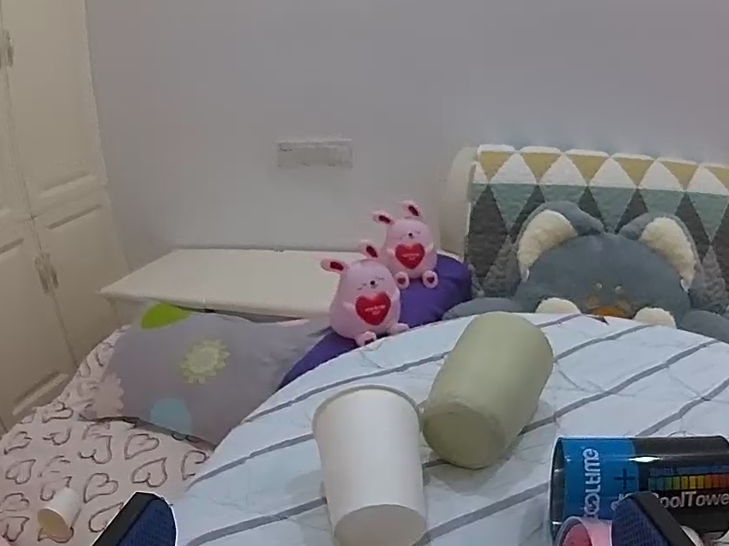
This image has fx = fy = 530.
### To drag the sage green cylindrical cup located at 486,392 away from the centre of the photo, which way should it be pulled, left or right?
Right.

### Numbering them 1 and 2 from the right in this photo, which gets number 1, the sage green cylindrical cup located at 486,392 or the white paper cup located at 372,471?
The sage green cylindrical cup.

